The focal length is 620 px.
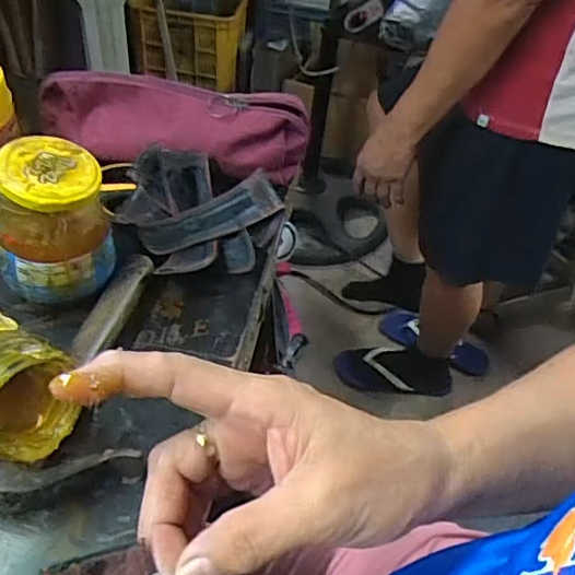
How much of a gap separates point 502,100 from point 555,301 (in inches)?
33.83

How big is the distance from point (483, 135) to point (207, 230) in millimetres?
479

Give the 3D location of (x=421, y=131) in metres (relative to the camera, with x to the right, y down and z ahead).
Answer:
(0.173, -0.202, 0.797)

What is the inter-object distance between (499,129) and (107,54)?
4.111 ft

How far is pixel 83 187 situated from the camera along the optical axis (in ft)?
1.198

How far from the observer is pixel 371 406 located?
1.293 metres

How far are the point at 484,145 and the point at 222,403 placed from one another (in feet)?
2.197

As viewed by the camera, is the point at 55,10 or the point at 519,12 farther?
the point at 55,10

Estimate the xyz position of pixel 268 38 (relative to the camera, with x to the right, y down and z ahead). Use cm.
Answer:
(-6.6, -85.8, 212.5)

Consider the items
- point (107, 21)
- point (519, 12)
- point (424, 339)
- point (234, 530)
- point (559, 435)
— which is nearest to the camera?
point (234, 530)

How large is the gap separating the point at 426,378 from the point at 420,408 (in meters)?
0.064

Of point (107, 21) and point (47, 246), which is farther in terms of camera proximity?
point (107, 21)

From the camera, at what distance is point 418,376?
1.299 metres

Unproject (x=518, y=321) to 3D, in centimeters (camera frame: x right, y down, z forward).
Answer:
(55.2, 8.2, 147.1)

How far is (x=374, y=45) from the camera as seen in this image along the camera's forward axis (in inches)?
73.80

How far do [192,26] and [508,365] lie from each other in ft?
4.963

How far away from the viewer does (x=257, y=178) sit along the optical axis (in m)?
0.466

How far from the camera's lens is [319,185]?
5.713 ft

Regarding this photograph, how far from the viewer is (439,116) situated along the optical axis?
30.81 inches

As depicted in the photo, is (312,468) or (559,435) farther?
(559,435)

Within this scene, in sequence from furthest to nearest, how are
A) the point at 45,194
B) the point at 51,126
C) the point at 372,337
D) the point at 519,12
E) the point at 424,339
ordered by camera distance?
the point at 372,337, the point at 424,339, the point at 519,12, the point at 51,126, the point at 45,194

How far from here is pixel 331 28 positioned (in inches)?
68.77

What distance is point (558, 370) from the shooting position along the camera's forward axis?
0.324 meters
